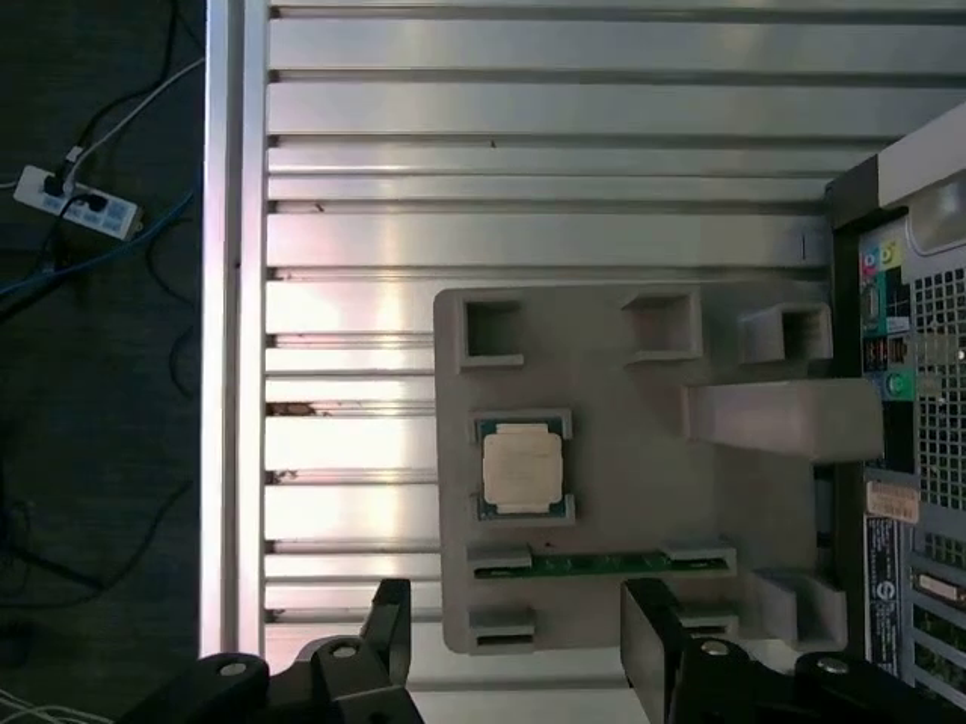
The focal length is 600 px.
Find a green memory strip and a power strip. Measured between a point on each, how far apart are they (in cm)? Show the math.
Green memory strip: pixel (589, 564), depth ≈ 33.0 cm
Power strip: pixel (118, 219), depth ≈ 113.5 cm
Gap across the image ≈ 85.2 cm
Depth gap = 113.5 - 33.0 = 80.5 cm
Straight-line distance = √(gap across the image² + depth gap²) = √(85.2² + 80.5²) = 117.2 cm
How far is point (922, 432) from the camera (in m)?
0.291
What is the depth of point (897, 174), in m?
0.286
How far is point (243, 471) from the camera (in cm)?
34.2
